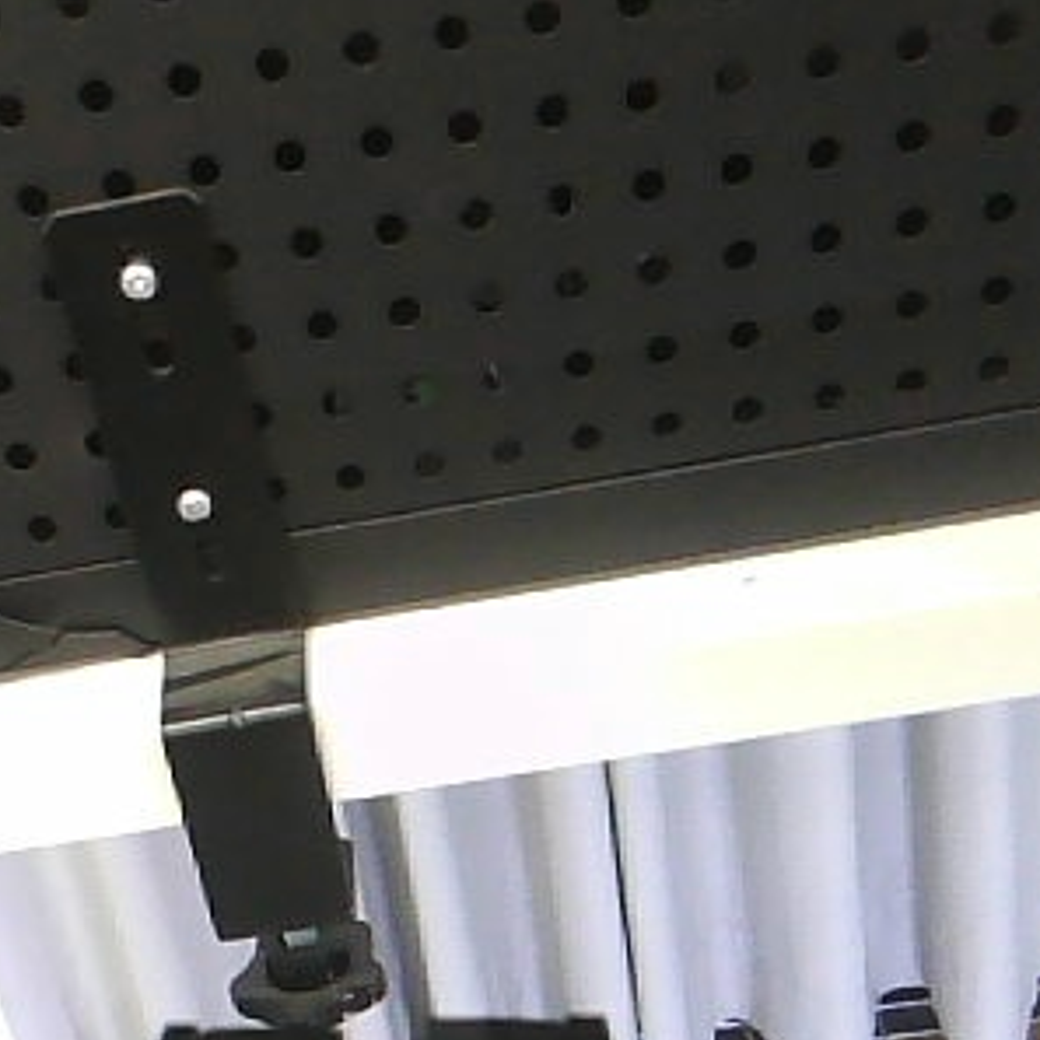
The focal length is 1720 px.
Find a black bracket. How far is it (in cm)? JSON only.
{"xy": [134, 260], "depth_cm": 32.1}
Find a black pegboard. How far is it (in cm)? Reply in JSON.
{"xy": [597, 208], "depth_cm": 32.0}
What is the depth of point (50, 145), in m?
0.313
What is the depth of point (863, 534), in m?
0.360
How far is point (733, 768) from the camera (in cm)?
123.7
